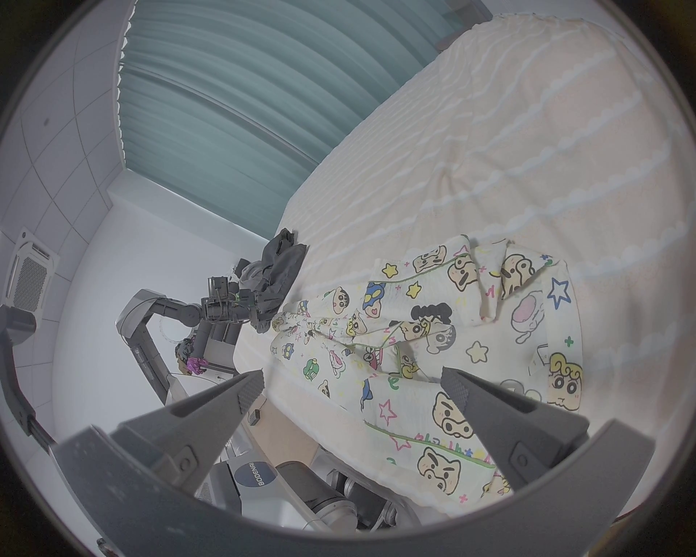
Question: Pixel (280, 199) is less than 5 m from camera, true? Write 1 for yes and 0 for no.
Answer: 1

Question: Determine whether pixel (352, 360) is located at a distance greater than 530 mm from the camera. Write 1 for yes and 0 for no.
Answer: 0

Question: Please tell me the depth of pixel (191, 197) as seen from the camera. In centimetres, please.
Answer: 202.3

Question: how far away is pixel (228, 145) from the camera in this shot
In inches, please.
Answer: 54.6

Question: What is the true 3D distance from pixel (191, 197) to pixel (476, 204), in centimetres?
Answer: 313.3

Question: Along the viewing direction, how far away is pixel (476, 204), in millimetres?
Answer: 213

